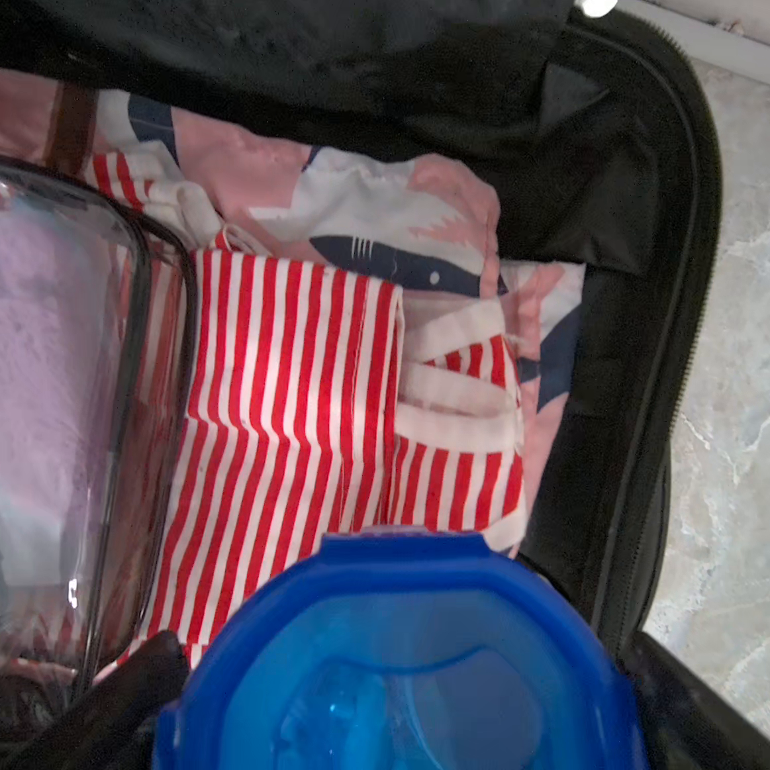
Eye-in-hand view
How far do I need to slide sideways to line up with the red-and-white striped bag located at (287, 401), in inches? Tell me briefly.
1.5 inches to the left, approximately.
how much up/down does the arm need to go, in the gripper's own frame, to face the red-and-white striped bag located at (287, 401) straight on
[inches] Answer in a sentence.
Jog 0.4 inches up.
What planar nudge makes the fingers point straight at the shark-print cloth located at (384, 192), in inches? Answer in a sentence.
I'd say 0.0 inches to the left and 3.0 inches up.
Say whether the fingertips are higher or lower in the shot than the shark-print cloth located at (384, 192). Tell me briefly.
In the shot, the fingertips appear lower than the shark-print cloth located at (384, 192).
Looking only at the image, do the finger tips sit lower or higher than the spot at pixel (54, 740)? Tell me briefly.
In the image, the finger tips appear higher than the spot at pixel (54, 740).
